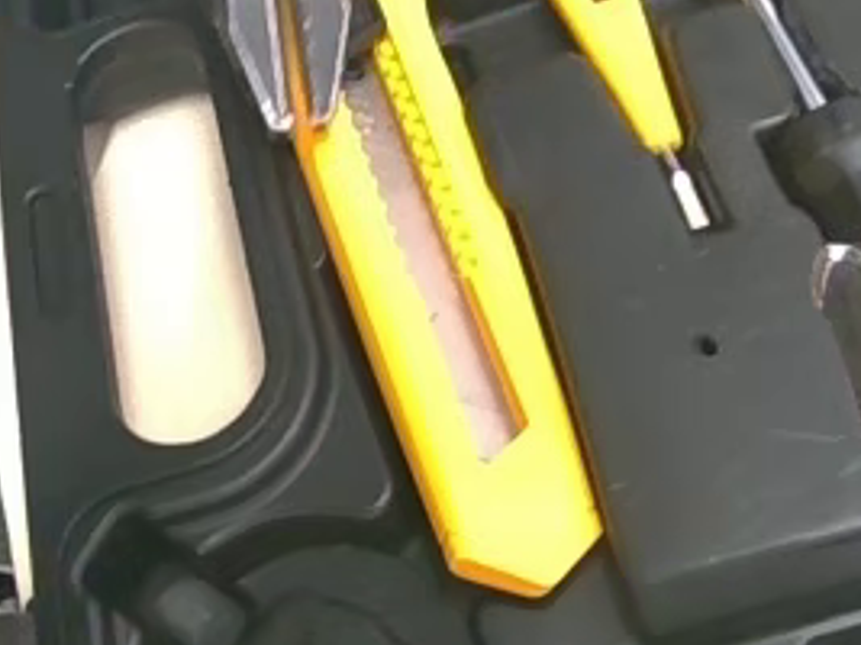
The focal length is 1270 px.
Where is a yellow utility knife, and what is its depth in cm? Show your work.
Pixel: (414, 220)
Edge pixels: (345, 290), (510, 234)
Size in pixels = √((510 − 345)² + (290 − 234)²) = 174 px
Actual size ≈ 2.8 cm
Distance = focal length × actual size ÷ size in pixels = 1270 × 2.8 ÷ 174 = 20.4 cm
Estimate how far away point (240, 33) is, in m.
0.213
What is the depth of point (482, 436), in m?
0.192
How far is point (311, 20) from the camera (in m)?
0.213
